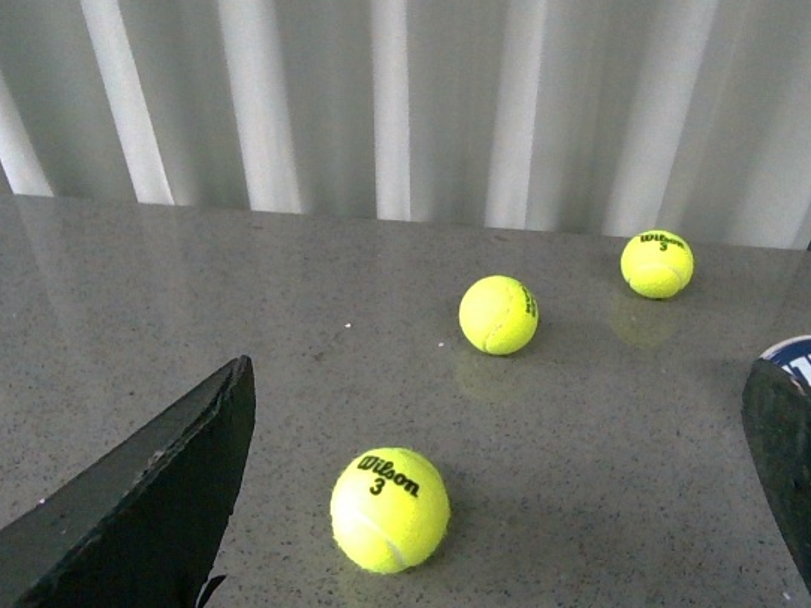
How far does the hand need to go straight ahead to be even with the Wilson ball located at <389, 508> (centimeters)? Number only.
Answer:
13.1
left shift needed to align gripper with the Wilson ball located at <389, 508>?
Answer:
yes
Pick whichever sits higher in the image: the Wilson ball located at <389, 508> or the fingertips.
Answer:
the fingertips
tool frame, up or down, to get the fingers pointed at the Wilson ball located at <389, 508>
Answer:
down
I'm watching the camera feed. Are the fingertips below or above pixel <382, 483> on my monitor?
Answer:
above
